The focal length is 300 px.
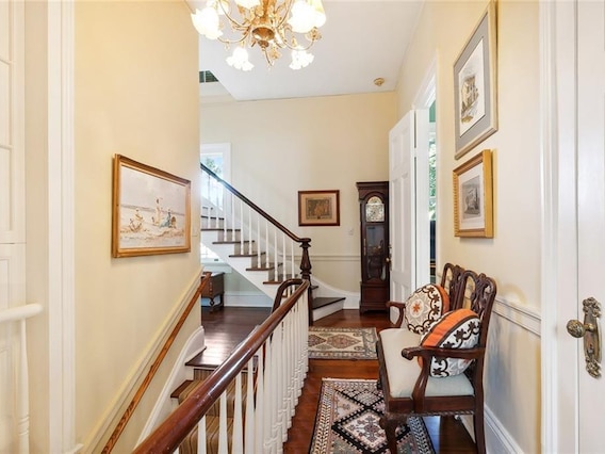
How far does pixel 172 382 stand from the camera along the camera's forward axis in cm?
248

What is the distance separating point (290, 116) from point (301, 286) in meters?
3.47

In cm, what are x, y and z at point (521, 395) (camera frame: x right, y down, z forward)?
(100, 77, 137)

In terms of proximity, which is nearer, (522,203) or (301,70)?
(522,203)

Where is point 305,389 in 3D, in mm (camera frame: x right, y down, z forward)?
(24, 1304, 2445)

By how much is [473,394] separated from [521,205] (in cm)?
95

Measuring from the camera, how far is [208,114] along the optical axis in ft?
17.5

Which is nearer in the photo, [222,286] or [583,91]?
[583,91]

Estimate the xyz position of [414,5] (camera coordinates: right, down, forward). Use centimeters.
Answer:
(108, -211, 289)

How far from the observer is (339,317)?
435 cm

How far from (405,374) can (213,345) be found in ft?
7.53

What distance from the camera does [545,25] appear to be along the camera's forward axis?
43.0 inches

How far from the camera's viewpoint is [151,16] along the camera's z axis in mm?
2311

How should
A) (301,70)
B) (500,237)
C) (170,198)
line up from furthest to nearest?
(301,70), (170,198), (500,237)

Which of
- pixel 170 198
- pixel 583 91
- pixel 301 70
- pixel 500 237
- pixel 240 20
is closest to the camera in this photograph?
pixel 583 91

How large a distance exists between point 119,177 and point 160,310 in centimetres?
106

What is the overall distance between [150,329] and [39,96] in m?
1.60

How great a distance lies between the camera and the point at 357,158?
492cm

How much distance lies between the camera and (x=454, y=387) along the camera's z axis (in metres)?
1.50

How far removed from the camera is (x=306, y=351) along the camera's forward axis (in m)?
2.65

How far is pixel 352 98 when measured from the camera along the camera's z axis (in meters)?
4.91

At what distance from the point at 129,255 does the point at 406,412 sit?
6.16 feet

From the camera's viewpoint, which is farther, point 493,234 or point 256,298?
point 256,298
